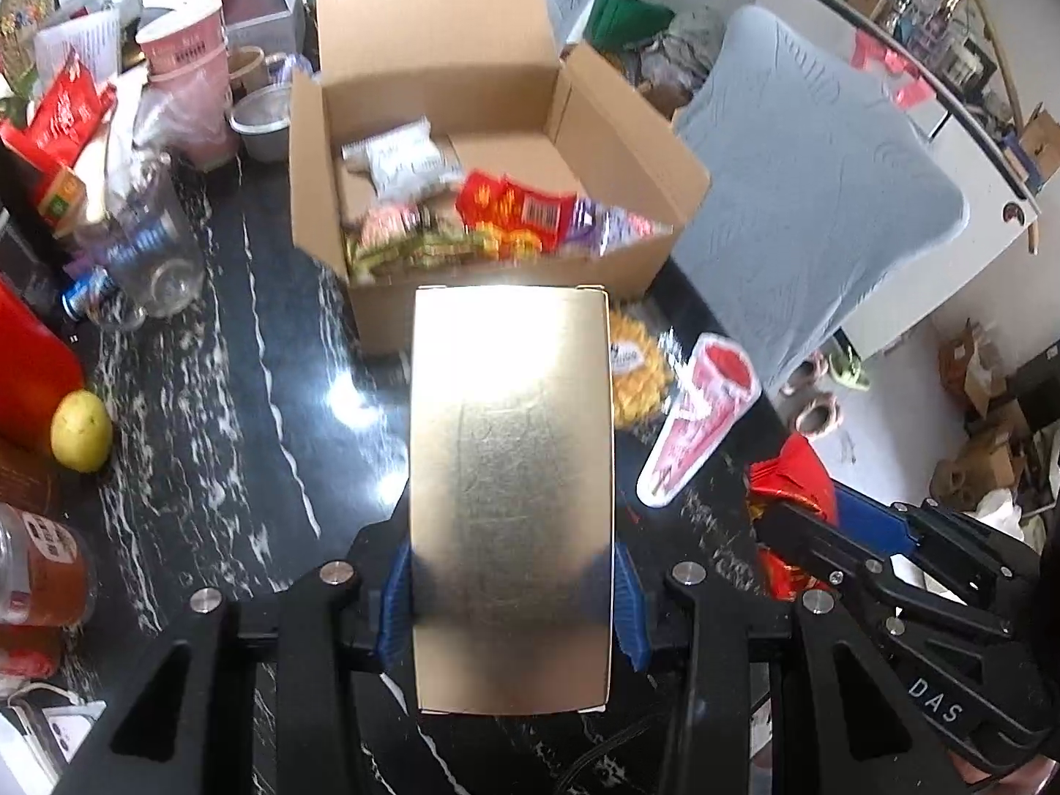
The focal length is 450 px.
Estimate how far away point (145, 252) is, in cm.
28.5
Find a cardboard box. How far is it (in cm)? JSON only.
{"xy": [434, 25], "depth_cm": 32.0}
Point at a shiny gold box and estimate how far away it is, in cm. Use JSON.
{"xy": [511, 510], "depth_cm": 8.9}
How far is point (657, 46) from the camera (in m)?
1.50
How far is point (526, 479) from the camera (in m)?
0.09
